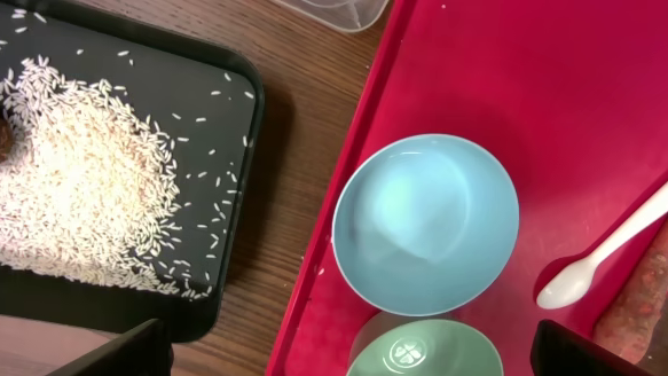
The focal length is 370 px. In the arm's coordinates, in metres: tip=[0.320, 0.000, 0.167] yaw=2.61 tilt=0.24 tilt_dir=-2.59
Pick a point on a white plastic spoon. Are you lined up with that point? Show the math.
White plastic spoon: pixel (566, 288)
Where the gripper would land: (326, 199)
Offset right in the picture ~ 0.195 m
Offset up in the picture ~ -0.080 m
Picture right, in the arm's axes = (cos(yaw), sin(yaw)) = (cos(2.61), sin(2.61)) = (-0.862, 0.507)
Picture up, in the arm's axes = (-sin(yaw), cos(yaw)) = (-0.507, -0.862)
Move = offset right * picture right + offset up * picture up = 0.195 * (-0.862, 0.507) + (-0.080) * (-0.507, -0.862) = (-0.128, 0.168) m
New position = tip + move = (0.320, 0.000) + (-0.128, 0.168) = (0.192, 0.168) m
Distance to move = sqrt((-0.128)**2 + 0.168**2) = 0.211 m
Lined up (within 0.02 m)? 0.211 >= 0.02, so no
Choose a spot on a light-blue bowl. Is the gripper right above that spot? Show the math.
Light-blue bowl: pixel (426, 217)
Where the gripper would land: (326, 199)
Offset right in the picture ~ 0.074 m
Offset up in the picture ~ -0.018 m
Picture right, in the arm's axes = (cos(yaw), sin(yaw)) = (cos(2.61), sin(2.61)) = (-0.862, 0.507)
Picture up, in the arm's axes = (-sin(yaw), cos(yaw)) = (-0.507, -0.862)
Move = offset right * picture right + offset up * picture up = 0.074 * (-0.862, 0.507) + (-0.018) * (-0.507, -0.862) = (-0.055, 0.053) m
New position = tip + move = (0.320, 0.000) + (-0.055, 0.053) = (0.265, 0.053) m
Distance to move = sqrt((-0.055)**2 + 0.053**2) = 0.076 m
Lined up (within 0.02 m)? 0.076 >= 0.02, so no
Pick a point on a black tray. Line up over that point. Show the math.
Black tray: pixel (29, 296)
Where the gripper would land: (326, 199)
Offset right in the picture ~ -0.197 m
Offset up in the picture ~ -0.062 m
Picture right, in the arm's axes = (cos(yaw), sin(yaw)) = (cos(2.61), sin(2.61)) = (-0.862, 0.507)
Picture up, in the arm's axes = (-sin(yaw), cos(yaw)) = (-0.507, -0.862)
Move = offset right * picture right + offset up * picture up = -0.197 * (-0.862, 0.507) + (-0.062) * (-0.507, -0.862) = (0.201, -0.046) m
New position = tip + move = (0.320, 0.000) + (0.201, -0.046) = (0.521, -0.046) m
Distance to move = sqrt(0.201**2 + (-0.046)**2) = 0.206 m
Lined up already (within 0.02 m)? 0.206 >= 0.02, so no
